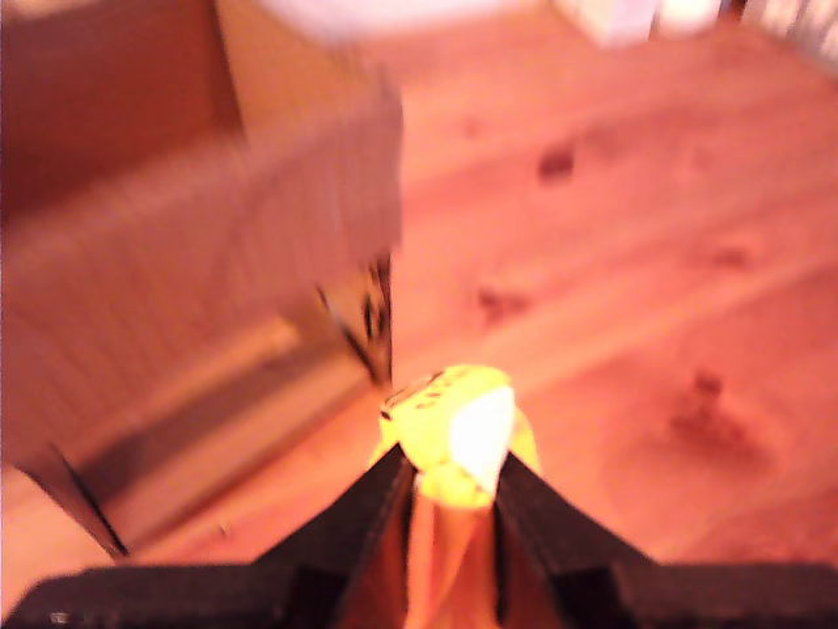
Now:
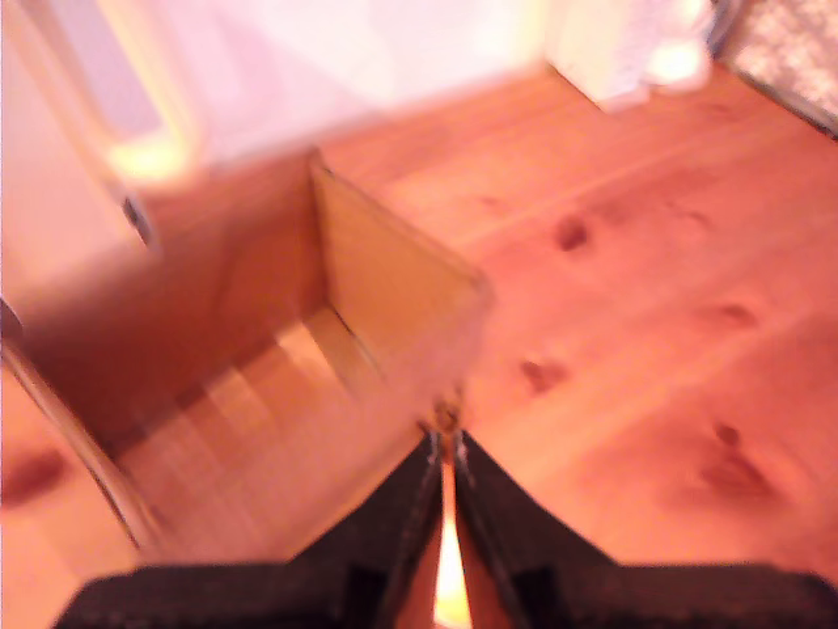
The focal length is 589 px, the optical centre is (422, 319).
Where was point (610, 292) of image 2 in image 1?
[590, 225]
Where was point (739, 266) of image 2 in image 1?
[738, 207]
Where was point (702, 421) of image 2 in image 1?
[681, 368]
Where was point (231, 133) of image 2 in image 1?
hidden
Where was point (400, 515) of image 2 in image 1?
on the gripper
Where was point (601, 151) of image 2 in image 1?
[596, 82]
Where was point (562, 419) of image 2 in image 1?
[518, 354]
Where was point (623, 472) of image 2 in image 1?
[583, 414]
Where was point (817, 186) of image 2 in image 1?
[832, 134]
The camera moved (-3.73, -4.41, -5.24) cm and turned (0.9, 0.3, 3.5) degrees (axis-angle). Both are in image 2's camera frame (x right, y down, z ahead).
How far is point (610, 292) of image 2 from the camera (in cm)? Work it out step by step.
Same point in image 1: (590, 225)
Lens distortion: small
Corrected for the turn = (590, 225) rotated by (-0.9, -0.3, -3.5) degrees = (581, 225)
Shift in y = 225 − 292 = -67 px
Pixels from centre = 225 − 319 = -94 px
Depth = (focal length × move down − pixels from centre × move ahead) ÷ shift = (589 × (-4.41) − (-94) × (-5.24)) ÷ (-67) = (-2597.49 − 492.56) ÷ (-67) = -3090.05 ÷ (-67) = 46.1 cm
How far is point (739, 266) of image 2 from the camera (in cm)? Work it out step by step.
Same point in image 1: (738, 207)
Lens distortion: small
Corrected for the turn = (738, 207) rotated by (-0.9, -0.3, -3.5) degrees = (726, 198)
Shift in y = 198 − 266 = -68 px
Pixels from centre = 198 − 319 = -121 px
Depth = (focal length × move down − pixels from centre × move ahead) ÷ shift = (589 × (-4.41) − (-121) × (-5.24)) ÷ (-68) = (-2597.49 − 634.04) ÷ (-68) = -3231.53 ÷ (-68) = 47.5 cm
